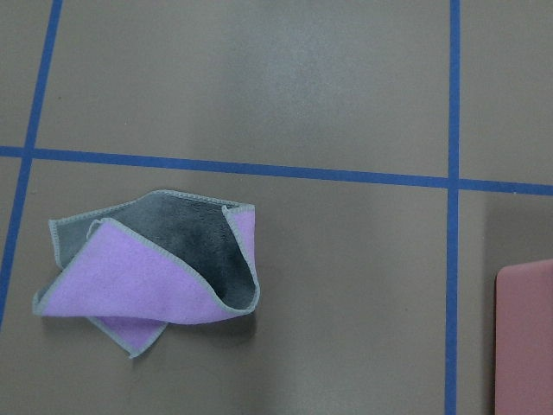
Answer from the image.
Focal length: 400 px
### Point to a crumpled purple-and-grey cloth. If something is missing from the image, reply "N/A".
column 156, row 277

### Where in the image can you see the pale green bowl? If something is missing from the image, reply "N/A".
N/A

